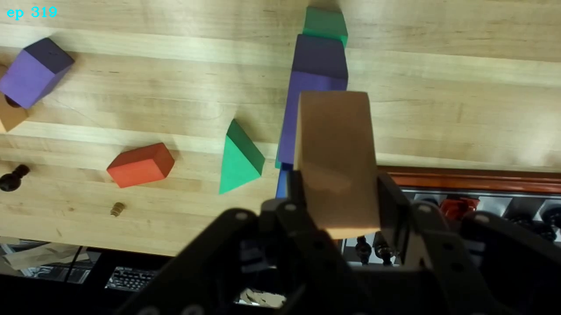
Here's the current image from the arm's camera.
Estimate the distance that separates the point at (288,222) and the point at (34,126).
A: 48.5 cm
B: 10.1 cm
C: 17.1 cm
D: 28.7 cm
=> A
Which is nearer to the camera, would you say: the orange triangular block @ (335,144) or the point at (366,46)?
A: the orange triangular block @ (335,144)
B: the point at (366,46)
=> A
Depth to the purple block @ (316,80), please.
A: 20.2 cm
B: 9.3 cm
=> A
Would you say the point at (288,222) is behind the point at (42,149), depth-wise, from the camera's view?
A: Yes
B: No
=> B
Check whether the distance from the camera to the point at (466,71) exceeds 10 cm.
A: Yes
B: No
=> A
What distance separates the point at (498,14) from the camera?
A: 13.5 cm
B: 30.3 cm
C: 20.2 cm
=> B
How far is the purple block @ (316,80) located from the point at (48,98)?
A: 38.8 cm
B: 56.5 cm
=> A
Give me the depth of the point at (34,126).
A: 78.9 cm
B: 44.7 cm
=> B
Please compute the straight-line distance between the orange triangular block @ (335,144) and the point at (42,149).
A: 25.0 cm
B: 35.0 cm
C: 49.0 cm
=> C
